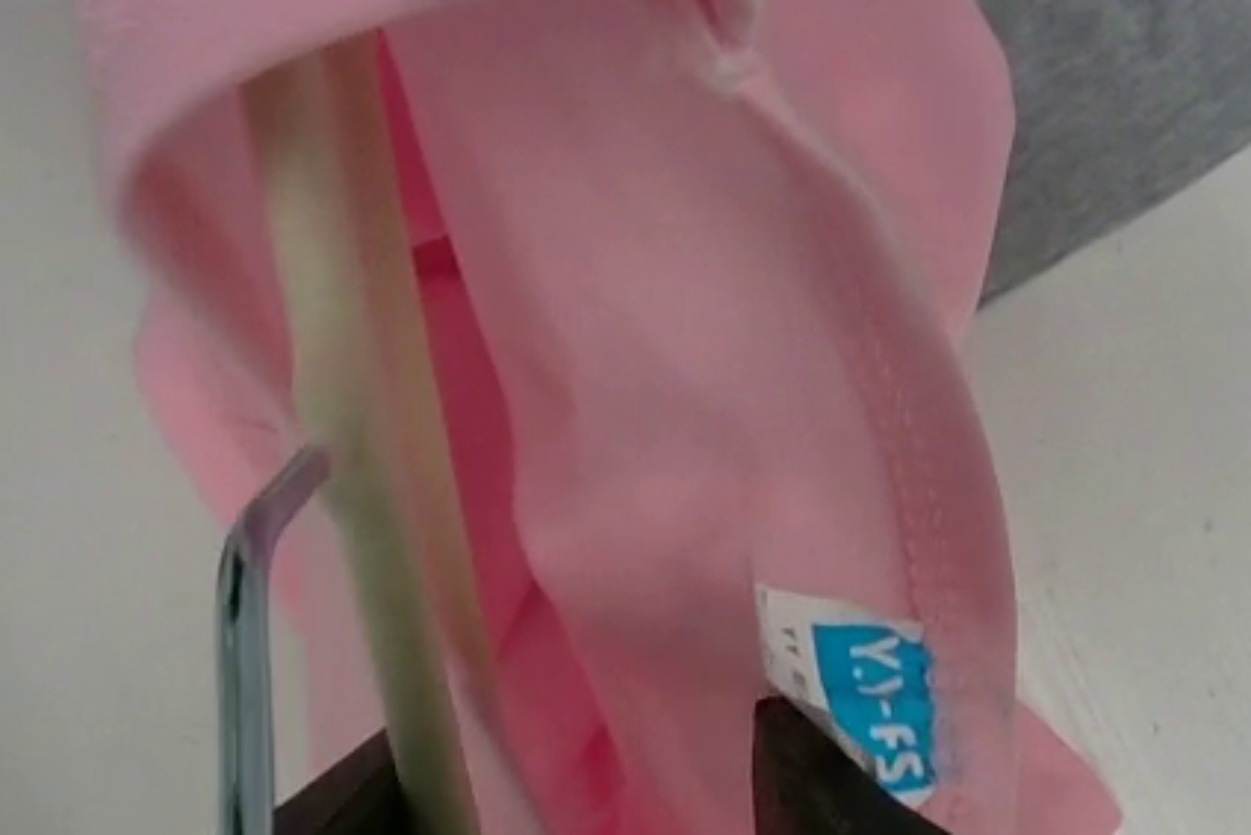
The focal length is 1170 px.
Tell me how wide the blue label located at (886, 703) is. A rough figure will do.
16 mm.
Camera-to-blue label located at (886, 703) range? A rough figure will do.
135 mm.
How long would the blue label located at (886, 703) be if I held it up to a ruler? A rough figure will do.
26 mm.
